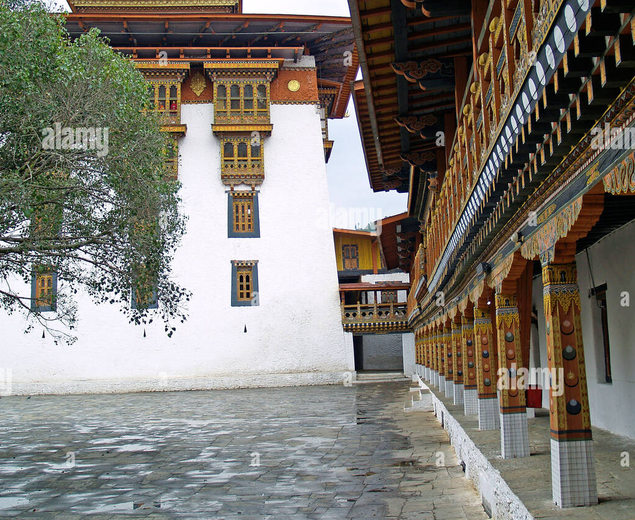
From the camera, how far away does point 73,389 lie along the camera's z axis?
90.6ft

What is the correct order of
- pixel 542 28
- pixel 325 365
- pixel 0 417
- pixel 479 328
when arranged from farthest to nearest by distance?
1. pixel 325 365
2. pixel 0 417
3. pixel 479 328
4. pixel 542 28

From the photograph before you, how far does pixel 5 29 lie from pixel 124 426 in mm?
9592

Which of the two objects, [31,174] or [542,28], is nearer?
[542,28]

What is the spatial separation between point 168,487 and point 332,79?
27735 mm

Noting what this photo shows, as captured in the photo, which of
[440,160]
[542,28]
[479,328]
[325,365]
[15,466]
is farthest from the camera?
[325,365]

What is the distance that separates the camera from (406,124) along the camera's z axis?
36.4ft

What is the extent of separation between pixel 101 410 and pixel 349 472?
1343cm

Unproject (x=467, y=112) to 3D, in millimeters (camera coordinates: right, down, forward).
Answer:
(1695, -1662, 7330)

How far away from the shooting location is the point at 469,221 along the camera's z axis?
292 inches

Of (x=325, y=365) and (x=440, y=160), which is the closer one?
(x=440, y=160)

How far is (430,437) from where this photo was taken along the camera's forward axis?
11685mm

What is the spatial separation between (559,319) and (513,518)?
1.59 metres

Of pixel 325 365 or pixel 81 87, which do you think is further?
pixel 325 365

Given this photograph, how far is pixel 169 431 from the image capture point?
1430cm

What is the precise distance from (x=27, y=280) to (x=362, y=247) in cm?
2392

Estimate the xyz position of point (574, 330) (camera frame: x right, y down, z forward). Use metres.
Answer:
(1.93, 0.53, 4.87)

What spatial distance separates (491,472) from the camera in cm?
621

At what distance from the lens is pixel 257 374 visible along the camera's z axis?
27.7m

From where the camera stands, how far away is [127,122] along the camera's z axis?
38.7ft

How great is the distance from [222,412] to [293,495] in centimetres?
1085

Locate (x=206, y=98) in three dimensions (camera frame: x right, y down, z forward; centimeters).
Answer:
(-490, -714, 2935)

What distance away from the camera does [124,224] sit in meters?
11.5
